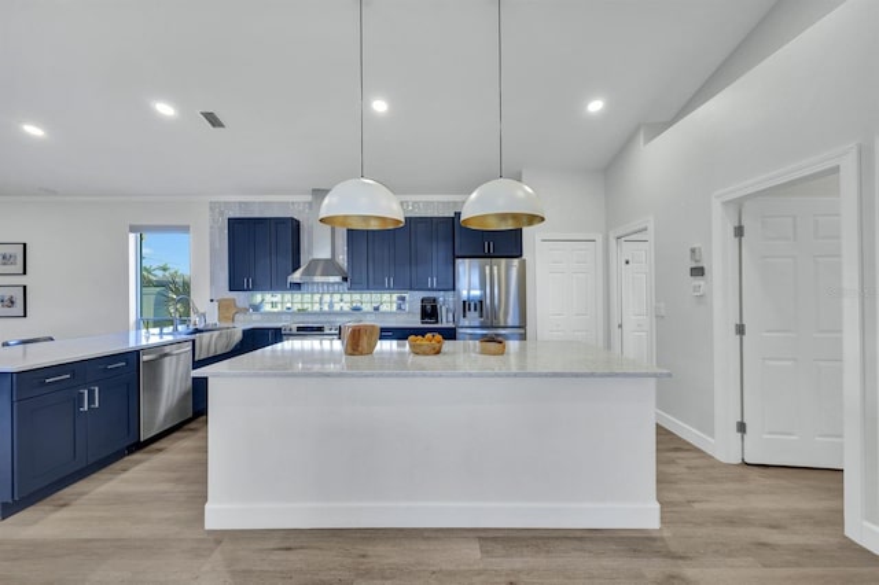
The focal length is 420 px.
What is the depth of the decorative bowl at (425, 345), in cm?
260.2
